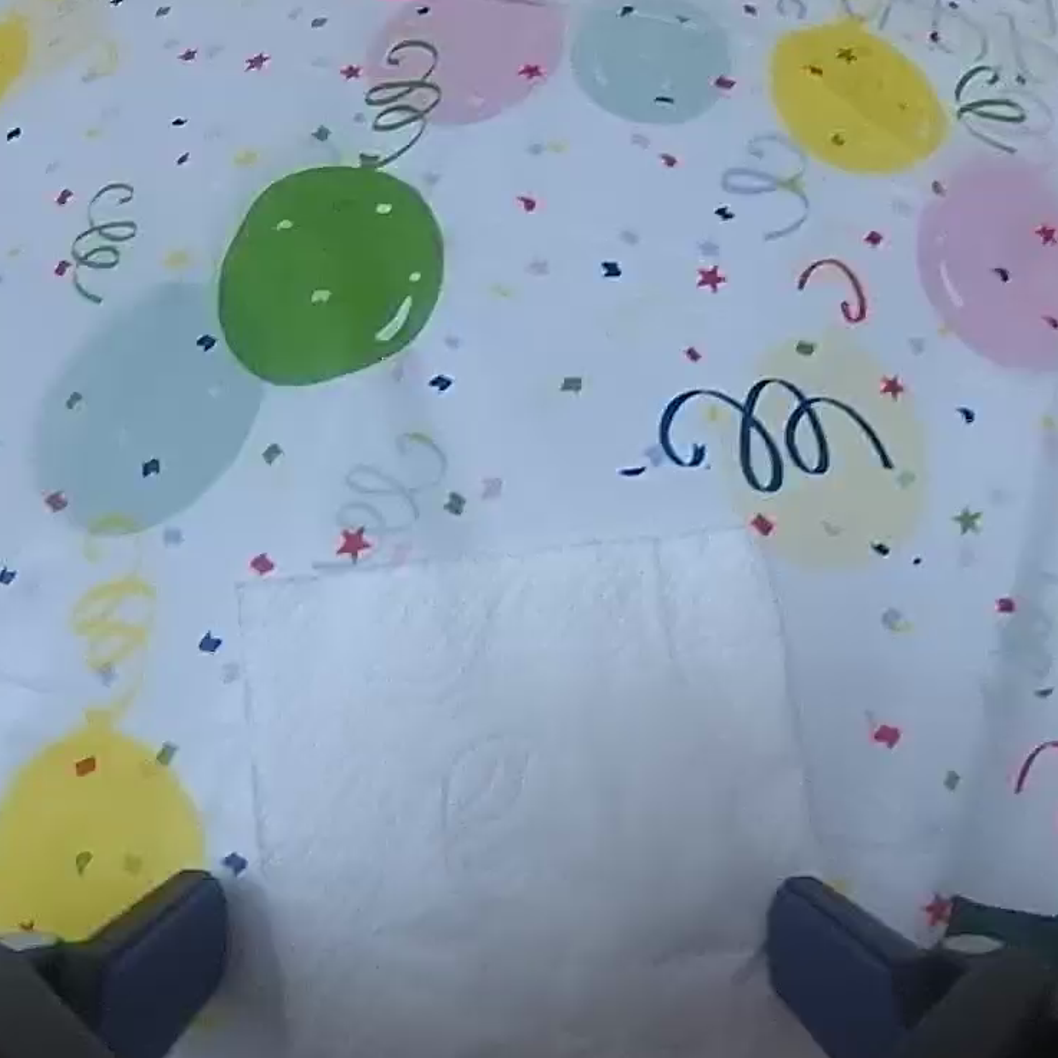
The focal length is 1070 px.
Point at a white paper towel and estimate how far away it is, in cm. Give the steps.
Pixel: (527, 780)
Edges: (258, 913), (812, 852)
Size in pixels = sqrt((812 - 258)**2 + (913 - 852)**2) = 557 px
Actual size ~ 8.4 cm
Depth = focal length * actual size / size in pixels = 1070 * 8.4 / 557 = 16.1 cm
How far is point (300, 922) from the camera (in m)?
0.153
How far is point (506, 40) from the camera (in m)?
0.200
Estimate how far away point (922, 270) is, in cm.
18.3
